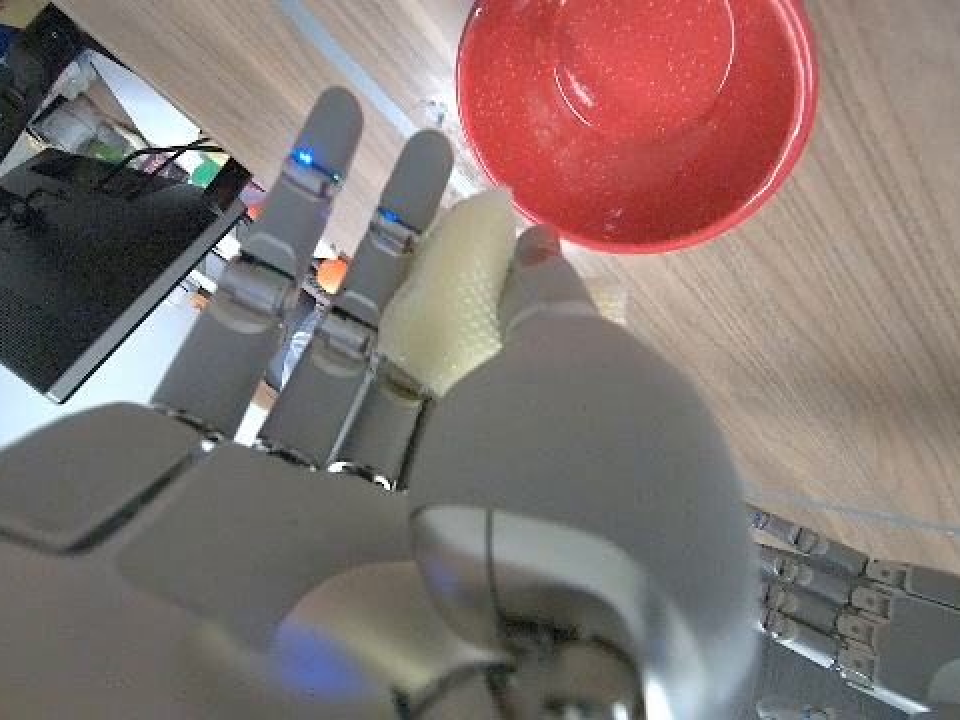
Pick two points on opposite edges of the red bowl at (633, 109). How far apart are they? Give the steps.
Real size ≈ 15.7 cm
Edges: (463, 128), (811, 128)
Size in the image = 811 − 463 = 348 px
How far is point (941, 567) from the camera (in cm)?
51.4
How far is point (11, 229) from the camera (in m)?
0.71
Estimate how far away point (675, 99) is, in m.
0.23
